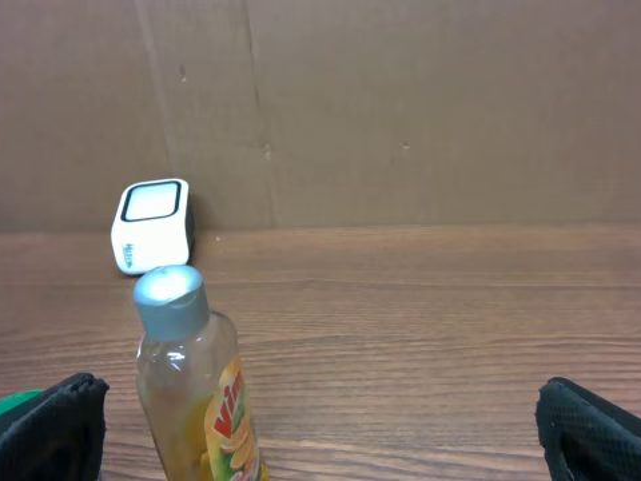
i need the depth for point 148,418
0.217 m
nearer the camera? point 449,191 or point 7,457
point 7,457
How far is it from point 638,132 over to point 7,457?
0.654 m
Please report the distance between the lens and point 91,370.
0.396 m
